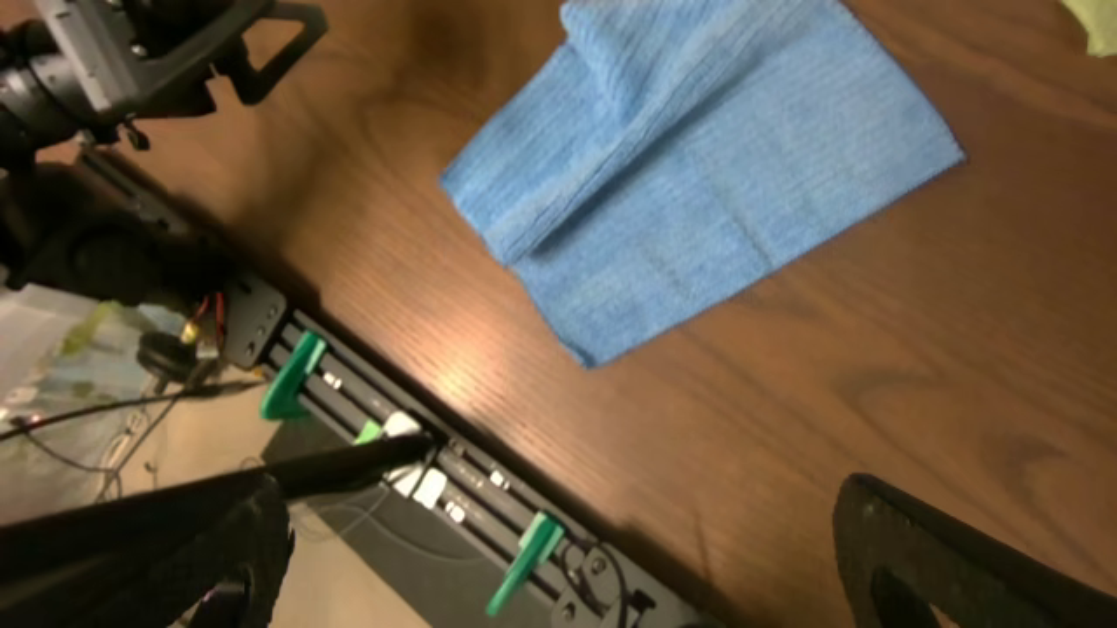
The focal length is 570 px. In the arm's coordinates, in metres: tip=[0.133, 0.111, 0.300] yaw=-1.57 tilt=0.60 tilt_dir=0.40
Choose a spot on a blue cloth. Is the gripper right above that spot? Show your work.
Blue cloth: at (719, 128)
Where the gripper would land: (670, 413)
Gap right in the image ≈ 0.040 m
Gap up in the image ≈ 0.204 m
Image right, in the arm's axes = (cos(yaw), sin(yaw)) = (cos(-1.57), sin(-1.57)) = (0.001, -1.000)
Image up, in the arm's axes = (-sin(yaw), cos(yaw)) = (1.000, 0.001)
Move = gap right · image right + gap up · image up = 0.040 · (0.001, -1.000) + 0.204 · (1.000, 0.001) = (0.204, -0.040) m
Goal = tip + move = (0.133, 0.111) + (0.204, -0.040) = (0.337, 0.071) m
Length of the move = √(0.204² + (-0.040)²) = 0.208 m
Lined up (within 0.02 m)? 0.208 ≥ 0.02, so no
